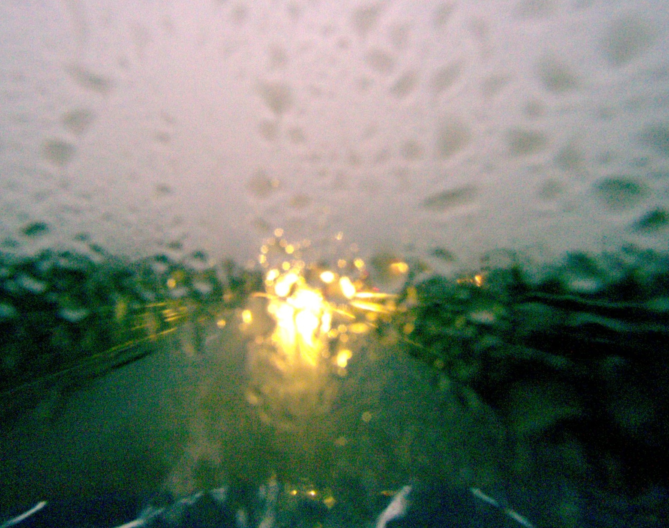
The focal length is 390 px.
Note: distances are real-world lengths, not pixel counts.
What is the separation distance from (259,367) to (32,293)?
23113 mm

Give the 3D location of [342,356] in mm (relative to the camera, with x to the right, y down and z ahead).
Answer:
(137, 2228, 9406)

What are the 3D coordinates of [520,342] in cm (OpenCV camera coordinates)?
(288, 127, 663)

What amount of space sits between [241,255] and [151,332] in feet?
45.3

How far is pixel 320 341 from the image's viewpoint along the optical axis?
12110mm

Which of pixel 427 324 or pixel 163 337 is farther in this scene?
pixel 163 337

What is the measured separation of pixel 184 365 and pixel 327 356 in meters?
3.42

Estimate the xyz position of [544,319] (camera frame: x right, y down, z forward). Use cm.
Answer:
(311, 86, 643)

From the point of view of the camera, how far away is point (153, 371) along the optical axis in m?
7.77

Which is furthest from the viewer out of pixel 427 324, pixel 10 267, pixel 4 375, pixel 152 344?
pixel 10 267

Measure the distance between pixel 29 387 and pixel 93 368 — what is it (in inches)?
74.7

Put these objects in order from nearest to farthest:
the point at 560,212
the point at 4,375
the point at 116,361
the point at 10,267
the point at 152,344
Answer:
the point at 560,212 → the point at 4,375 → the point at 116,361 → the point at 152,344 → the point at 10,267

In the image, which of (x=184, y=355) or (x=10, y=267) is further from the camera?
(x=10, y=267)

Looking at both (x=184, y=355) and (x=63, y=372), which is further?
(x=184, y=355)

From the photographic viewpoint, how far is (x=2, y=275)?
82.4ft

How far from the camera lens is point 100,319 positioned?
36.7 ft

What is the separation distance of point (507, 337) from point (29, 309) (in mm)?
27795

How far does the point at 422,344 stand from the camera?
10.4 meters

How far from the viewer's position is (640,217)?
2257 millimetres

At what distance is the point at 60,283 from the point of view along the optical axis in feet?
90.6

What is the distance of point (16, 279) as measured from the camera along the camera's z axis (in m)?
25.3

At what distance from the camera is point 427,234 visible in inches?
118

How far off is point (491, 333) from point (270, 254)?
5.89 metres
